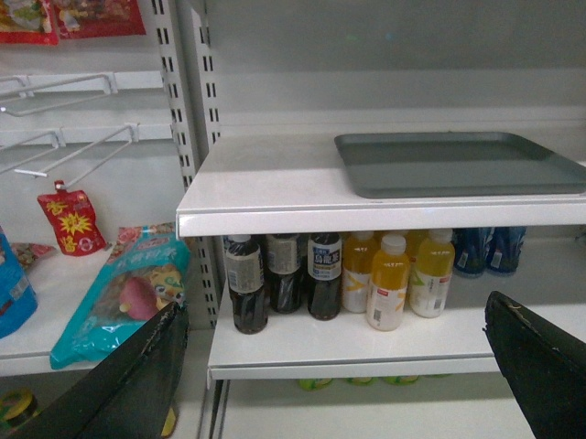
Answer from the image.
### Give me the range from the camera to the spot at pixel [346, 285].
71.5 centimeters from the camera.

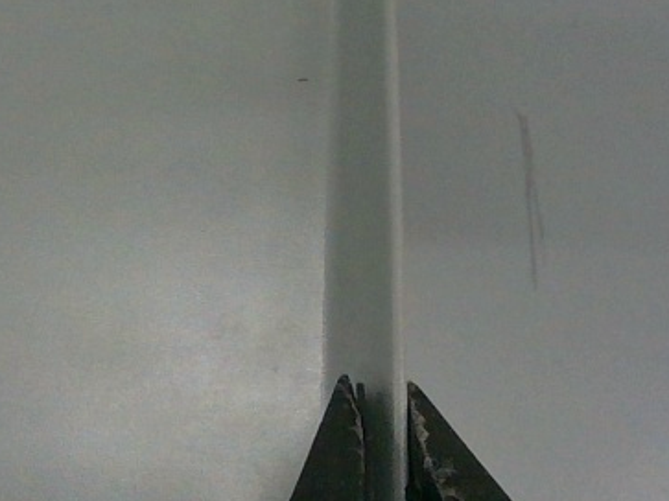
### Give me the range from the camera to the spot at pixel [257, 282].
11.3 centimeters from the camera.

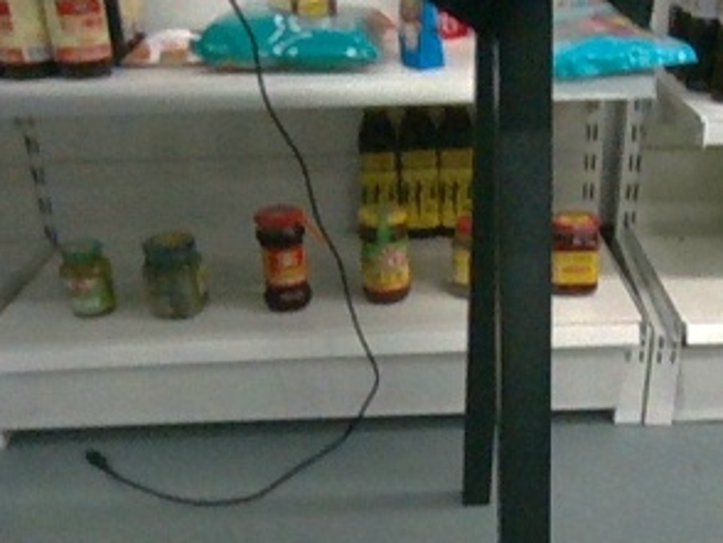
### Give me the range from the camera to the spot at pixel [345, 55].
128.5 centimeters from the camera.

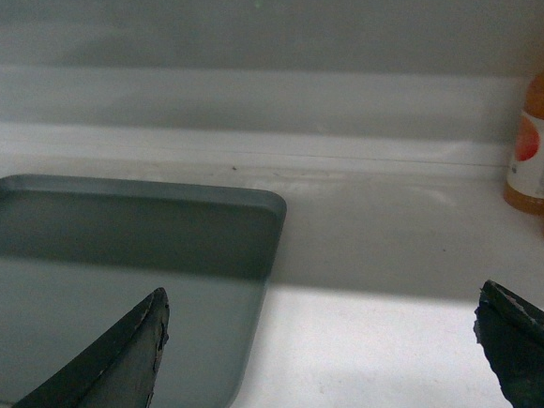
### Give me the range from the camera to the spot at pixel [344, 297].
30.9 centimeters from the camera.

